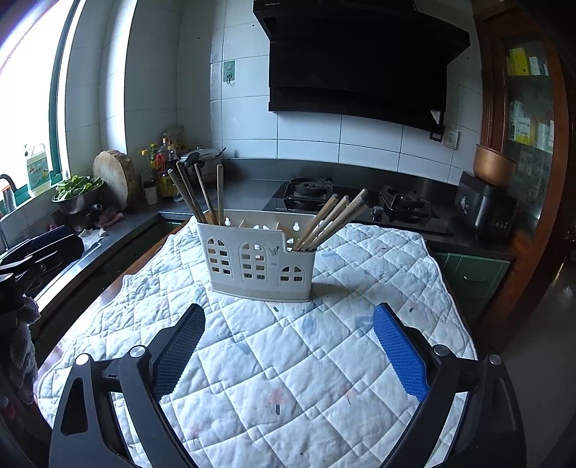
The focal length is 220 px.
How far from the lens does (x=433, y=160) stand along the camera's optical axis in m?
0.940

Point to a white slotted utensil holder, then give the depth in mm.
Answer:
(256, 263), 349 mm

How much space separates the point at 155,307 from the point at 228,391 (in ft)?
0.713

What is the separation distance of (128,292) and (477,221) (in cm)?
116.2

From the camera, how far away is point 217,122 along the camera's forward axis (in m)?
1.078

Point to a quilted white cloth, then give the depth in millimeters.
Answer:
(288, 360), 284 millimeters

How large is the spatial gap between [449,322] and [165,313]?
525 millimetres

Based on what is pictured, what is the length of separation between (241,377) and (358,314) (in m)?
0.221

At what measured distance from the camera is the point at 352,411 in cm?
21.1

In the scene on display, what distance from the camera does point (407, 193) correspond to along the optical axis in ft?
2.980

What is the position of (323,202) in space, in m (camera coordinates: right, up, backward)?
(0.147, 0.171, -0.874)

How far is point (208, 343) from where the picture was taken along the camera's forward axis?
0.987 feet

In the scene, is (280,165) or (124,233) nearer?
(124,233)

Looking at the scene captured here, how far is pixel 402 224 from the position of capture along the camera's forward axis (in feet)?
2.404

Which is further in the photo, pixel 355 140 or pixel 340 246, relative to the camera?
pixel 355 140

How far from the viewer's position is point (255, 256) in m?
0.342

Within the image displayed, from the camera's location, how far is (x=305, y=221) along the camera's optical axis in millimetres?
368

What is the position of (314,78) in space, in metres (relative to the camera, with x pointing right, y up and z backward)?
(0.127, 0.770, -0.806)

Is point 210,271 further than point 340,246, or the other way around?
point 340,246
